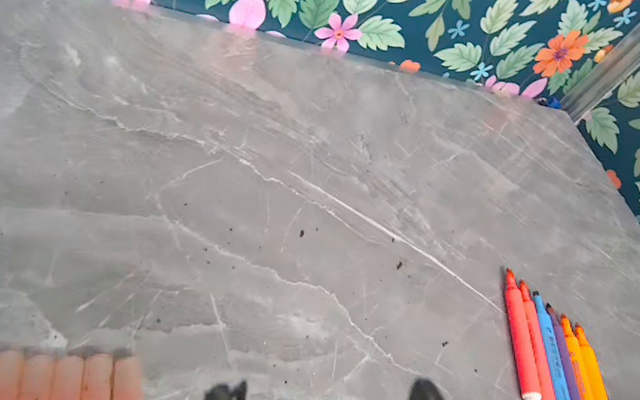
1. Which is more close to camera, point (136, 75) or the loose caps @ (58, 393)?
The loose caps @ (58, 393) is in front.
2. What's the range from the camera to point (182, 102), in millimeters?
464 millimeters.
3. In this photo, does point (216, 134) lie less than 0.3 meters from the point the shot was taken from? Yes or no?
No.
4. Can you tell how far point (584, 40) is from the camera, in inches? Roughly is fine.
30 inches from the camera.
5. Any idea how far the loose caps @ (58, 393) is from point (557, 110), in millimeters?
I get 775 millimeters.
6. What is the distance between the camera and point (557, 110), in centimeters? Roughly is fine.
Point (557, 110) sits about 82 centimeters away.
